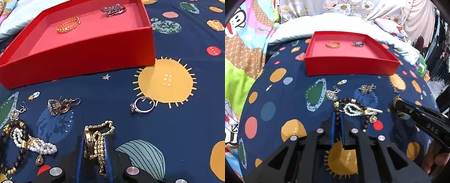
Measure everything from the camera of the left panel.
Let me know whether the spot at 38,167 is farther from the camera than 19 cm.
no
Let me know whether the spot at 29,97 is farther from the camera than 12 cm.
yes
Let me know whether the spot at 74,126 is farther from the camera than 30 cm.
no
Let me know whether the spot at 155,21 is farther from the camera than 40 cm.
no
Let me know whether the spot at 112,178 is farther from the camera than 4 cm.
yes
Let me know whether the spot at 45,43 is farther from the camera than 10 cm.
yes
